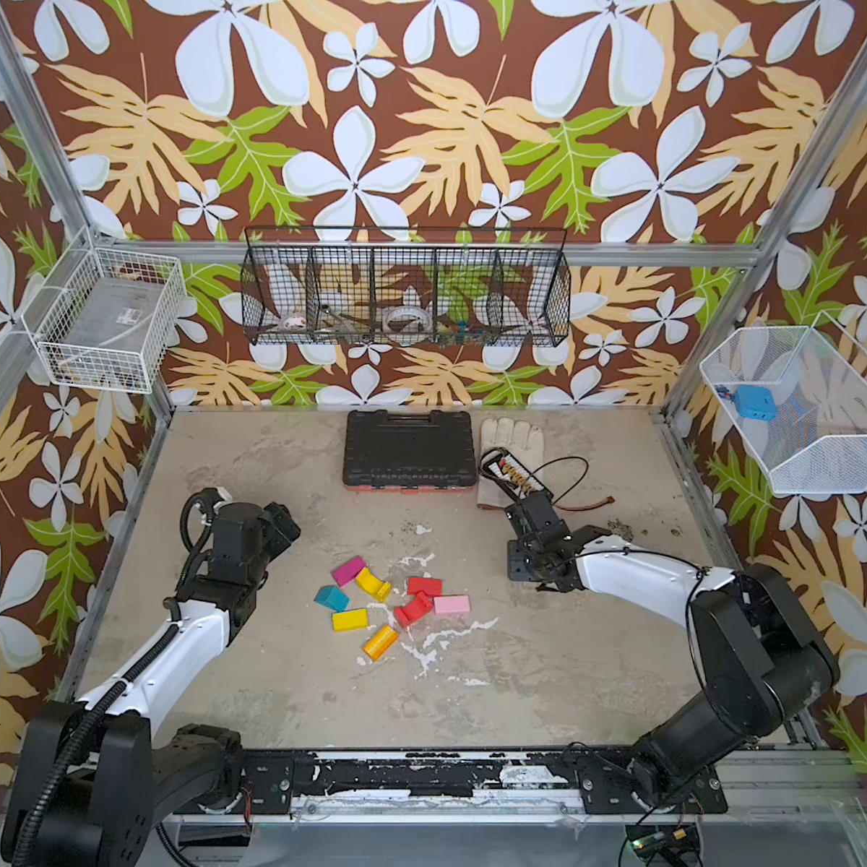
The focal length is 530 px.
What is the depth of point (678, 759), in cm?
61.8
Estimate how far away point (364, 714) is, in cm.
82.7
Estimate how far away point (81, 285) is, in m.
0.88
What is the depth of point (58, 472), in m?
0.88
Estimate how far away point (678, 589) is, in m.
0.52
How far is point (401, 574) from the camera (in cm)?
96.8
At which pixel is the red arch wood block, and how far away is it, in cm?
(404, 616), 89.4 cm
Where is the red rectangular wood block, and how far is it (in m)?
(415, 584), 0.954 m
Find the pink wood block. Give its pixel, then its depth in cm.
(443, 605), 92.1 cm
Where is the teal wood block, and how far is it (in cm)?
(329, 596), 91.3 cm
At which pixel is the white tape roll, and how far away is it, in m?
(395, 317), 0.998 m
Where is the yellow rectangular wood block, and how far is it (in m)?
(357, 619), 0.909 m
